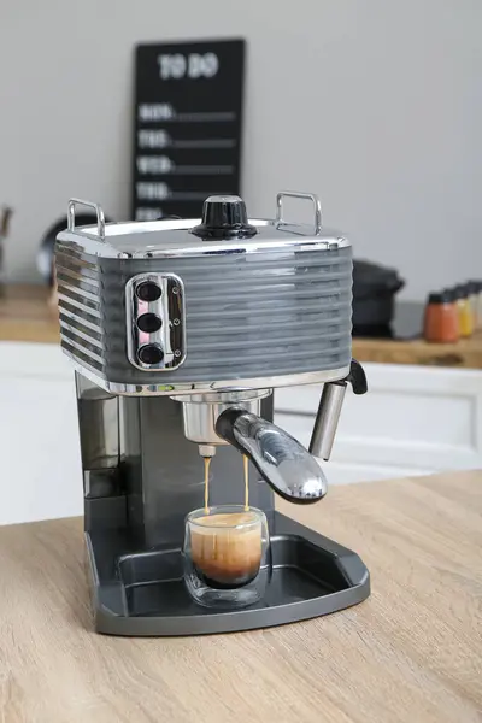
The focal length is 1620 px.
How long is the espresso machine located at column 204, row 398?
=> 0.33 m
How long is the drip tray located at column 282, row 600?
=> 0.22 m
Determine whether the glass espresso cup located at column 227, row 556 is wider than 0.09 m. Write 1 for yes and 0 for no.
=> 0
Measure the width of the espresso machine located at column 204, row 398 from the image.
=> 0.22 m
If you measured straight from the glass espresso cup located at column 227, row 556 to the drip tray located at column 282, row 600 with a ruler, what would you get?
=> 0.06 m
